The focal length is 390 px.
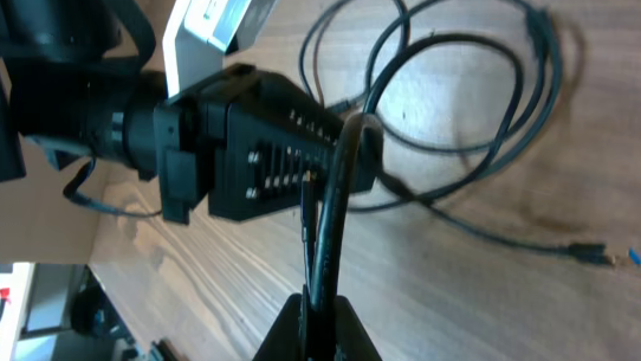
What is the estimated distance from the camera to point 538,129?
0.271 meters

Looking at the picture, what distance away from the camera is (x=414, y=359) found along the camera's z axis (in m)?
0.318

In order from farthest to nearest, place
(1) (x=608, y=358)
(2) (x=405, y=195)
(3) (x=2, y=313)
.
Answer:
(3) (x=2, y=313)
(2) (x=405, y=195)
(1) (x=608, y=358)

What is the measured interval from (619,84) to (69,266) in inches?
102.52

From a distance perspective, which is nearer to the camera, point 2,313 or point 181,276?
point 181,276

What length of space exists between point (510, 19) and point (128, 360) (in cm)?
279.6

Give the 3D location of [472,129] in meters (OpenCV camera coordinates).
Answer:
(0.121, -0.041, 0.305)

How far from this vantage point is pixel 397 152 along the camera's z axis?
35.0cm

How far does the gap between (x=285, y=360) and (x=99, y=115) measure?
18.7 cm

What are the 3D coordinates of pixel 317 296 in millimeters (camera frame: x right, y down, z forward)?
(-1, 24, 80)

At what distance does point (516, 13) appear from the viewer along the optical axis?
291mm

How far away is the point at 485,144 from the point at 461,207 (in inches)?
2.06

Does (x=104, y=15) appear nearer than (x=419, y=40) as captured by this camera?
Yes

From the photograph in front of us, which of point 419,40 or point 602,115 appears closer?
point 602,115

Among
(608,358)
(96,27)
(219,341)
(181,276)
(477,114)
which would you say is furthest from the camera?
(181,276)

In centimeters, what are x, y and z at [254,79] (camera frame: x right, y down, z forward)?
(-3.6, -5.5, 21.0)

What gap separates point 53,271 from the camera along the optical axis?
2150 mm

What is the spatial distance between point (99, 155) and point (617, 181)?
313mm

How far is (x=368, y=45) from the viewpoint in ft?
1.269

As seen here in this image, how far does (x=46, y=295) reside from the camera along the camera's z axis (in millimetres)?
2153

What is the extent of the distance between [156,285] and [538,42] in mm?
631

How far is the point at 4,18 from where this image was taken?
0.180m

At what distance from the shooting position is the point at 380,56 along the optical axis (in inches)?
14.78
